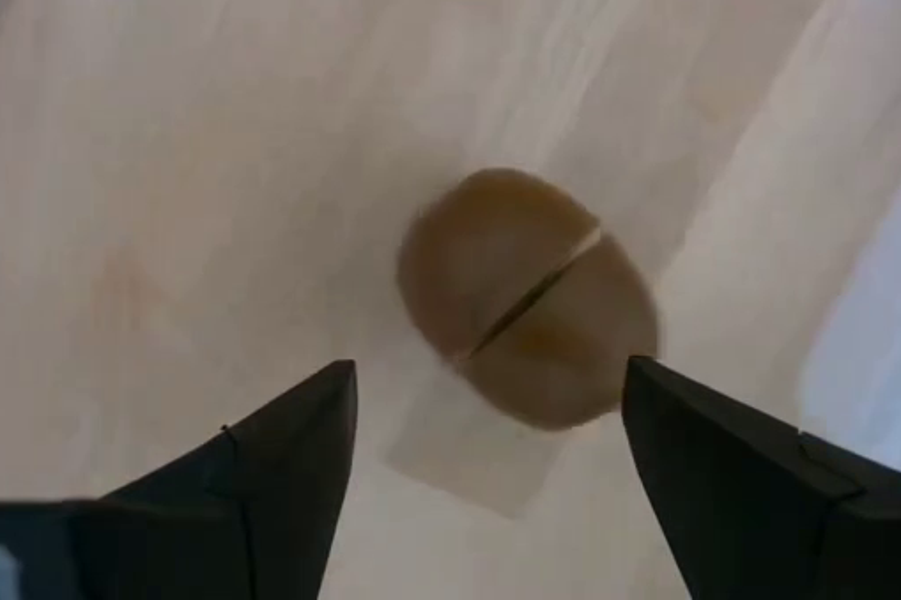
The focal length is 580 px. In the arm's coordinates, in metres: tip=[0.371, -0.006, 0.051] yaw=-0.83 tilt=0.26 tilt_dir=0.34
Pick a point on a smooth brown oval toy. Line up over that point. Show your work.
Smooth brown oval toy: at (526, 296)
Going straight down, the gripper lands at: (465, 354)
Offset right in the image ≈ 0.014 m
Offset up in the image ≈ 0.013 m
Image right, in the arm's axes = (cos(yaw), sin(yaw)) = (cos(-0.83), sin(-0.83)) = (0.675, -0.738)
Image up, in the arm's axes = (-sin(yaw), cos(yaw)) = (0.738, 0.675)
Move = offset right × image right + offset up × image up = 0.014 × (0.675, -0.738) + 0.013 × (0.738, 0.675) = (0.019, -0.002) m
Target = tip + move = (0.371, -0.006) + (0.019, -0.002) = (0.390, -0.008) m
Distance to move = √(0.019² + (-0.002)²) = 0.019 m
Lined up already (within 0.02 m)? 0.019 < 0.02, so yes
